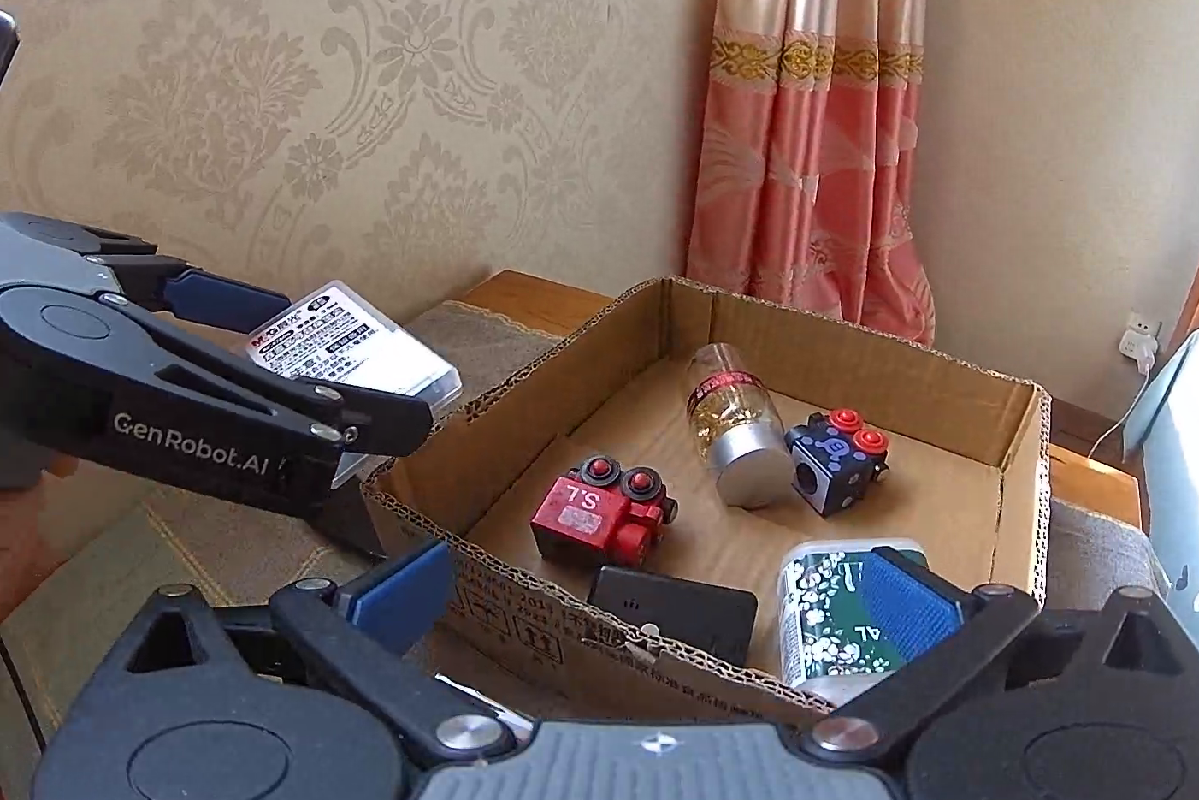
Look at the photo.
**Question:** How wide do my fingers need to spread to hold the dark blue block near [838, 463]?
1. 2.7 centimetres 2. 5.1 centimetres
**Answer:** 2

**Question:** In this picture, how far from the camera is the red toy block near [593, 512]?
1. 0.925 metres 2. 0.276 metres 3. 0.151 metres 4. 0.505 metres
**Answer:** 2

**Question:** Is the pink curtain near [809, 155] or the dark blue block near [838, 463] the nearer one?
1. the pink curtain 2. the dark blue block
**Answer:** 2

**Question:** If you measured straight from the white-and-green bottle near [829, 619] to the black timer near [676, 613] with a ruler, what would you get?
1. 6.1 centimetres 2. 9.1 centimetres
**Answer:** 1

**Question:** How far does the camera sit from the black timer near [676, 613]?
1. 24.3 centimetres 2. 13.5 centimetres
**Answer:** 1

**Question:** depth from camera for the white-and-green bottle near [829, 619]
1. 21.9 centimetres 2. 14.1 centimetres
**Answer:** 1

